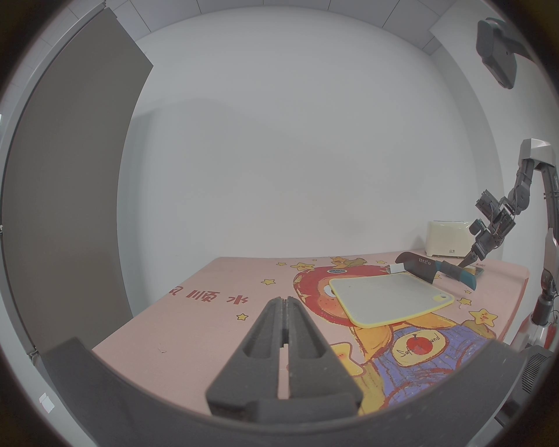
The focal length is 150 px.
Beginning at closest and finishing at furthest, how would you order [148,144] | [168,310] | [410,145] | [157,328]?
[157,328] < [168,310] < [148,144] < [410,145]

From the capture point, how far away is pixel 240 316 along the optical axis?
0.235m

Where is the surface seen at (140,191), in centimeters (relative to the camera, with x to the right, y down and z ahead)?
(-69.8, -16.1, 59.3)

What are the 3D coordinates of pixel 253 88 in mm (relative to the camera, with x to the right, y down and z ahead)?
(-126, -664, 590)

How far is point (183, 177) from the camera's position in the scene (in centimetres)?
60.2

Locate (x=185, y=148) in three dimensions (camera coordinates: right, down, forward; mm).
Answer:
(-437, -346, 596)

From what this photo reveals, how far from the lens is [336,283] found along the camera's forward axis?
0.356m

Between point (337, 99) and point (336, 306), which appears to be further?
point (337, 99)

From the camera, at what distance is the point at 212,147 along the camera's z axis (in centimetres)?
60.1

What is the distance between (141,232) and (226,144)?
1.990 ft

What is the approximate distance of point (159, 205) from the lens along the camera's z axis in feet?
1.974

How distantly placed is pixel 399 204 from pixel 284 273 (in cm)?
67.4

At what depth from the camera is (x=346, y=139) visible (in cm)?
61.7

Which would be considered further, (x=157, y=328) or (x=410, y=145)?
(x=410, y=145)

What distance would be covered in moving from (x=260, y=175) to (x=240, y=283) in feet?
1.411

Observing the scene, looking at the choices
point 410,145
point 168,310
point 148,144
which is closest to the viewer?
point 168,310

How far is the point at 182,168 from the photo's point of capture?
0.600 meters

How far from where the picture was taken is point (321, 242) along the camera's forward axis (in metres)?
0.632

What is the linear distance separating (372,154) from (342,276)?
60.3 cm

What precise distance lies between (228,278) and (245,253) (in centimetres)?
22.1

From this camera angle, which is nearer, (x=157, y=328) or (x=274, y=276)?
(x=157, y=328)

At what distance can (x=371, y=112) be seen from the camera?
2.000ft

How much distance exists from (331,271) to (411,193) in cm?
65.7
